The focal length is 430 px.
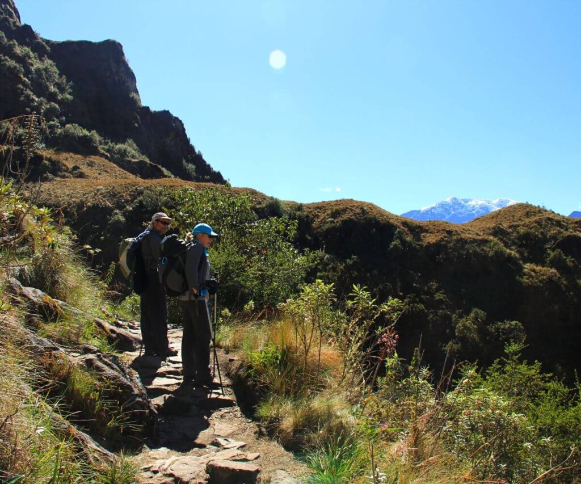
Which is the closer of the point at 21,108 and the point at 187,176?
the point at 21,108

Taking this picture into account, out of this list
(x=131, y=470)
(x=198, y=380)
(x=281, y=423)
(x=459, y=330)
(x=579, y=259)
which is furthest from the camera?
(x=579, y=259)

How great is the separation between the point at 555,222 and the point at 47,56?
208 ft

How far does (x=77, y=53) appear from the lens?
6262cm

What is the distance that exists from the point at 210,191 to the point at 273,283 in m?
3.34

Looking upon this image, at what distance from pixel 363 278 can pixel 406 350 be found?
401cm

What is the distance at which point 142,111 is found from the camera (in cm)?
6328

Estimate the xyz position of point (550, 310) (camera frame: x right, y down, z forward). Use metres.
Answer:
(11.89, 3.12, 19.83)

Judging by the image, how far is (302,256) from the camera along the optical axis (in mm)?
10125

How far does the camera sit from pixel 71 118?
49.4 meters

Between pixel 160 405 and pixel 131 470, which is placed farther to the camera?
pixel 160 405

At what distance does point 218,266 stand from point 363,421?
561 centimetres

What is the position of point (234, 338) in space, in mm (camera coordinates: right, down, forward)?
(-844, 1442, 6469)

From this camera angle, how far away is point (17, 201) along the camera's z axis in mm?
3732

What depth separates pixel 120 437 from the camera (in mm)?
3473

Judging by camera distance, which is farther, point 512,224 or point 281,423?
point 512,224

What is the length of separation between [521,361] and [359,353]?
13.4 m

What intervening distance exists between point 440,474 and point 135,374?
113 inches

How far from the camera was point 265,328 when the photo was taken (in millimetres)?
6387

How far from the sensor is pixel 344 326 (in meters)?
5.41

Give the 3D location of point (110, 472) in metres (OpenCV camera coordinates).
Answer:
(-1.16, 1.49, 2.79)

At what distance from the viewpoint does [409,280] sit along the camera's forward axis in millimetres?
20359

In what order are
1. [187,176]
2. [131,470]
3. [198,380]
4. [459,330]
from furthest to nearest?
[187,176] → [459,330] → [198,380] → [131,470]
